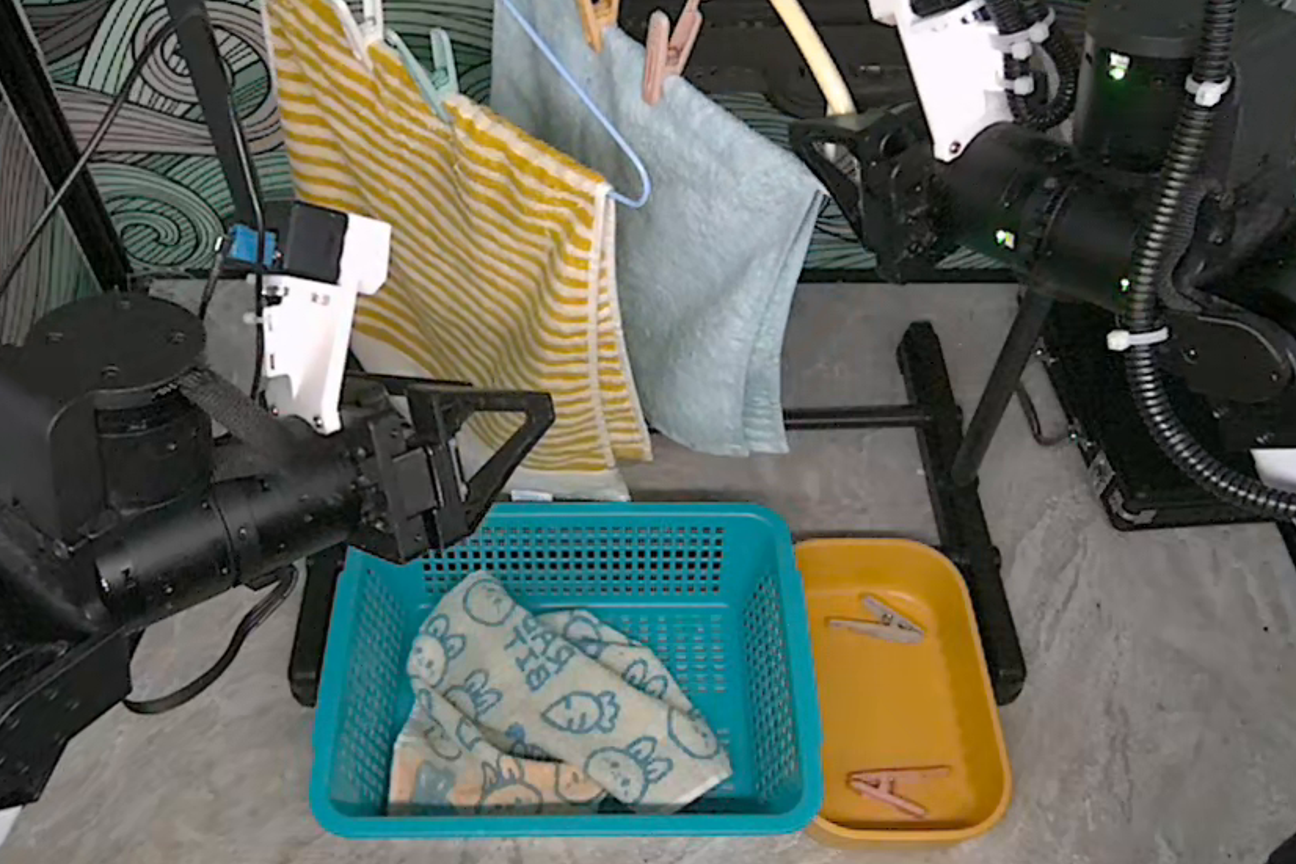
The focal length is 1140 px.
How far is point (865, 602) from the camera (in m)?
0.976
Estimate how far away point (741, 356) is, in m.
0.710
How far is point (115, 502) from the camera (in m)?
0.382
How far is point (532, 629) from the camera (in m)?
0.898
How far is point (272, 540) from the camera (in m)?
0.442
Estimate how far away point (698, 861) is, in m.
0.849
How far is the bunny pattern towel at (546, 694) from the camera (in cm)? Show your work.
Actual span ≈ 22.0 cm
Edge pixels: (407, 694), (686, 694)
Apparent span = 686 − 407 = 279 px
Depth = focal length × actual span ÷ apparent span = 1140 × 22.0 ÷ 279 = 89.9 cm
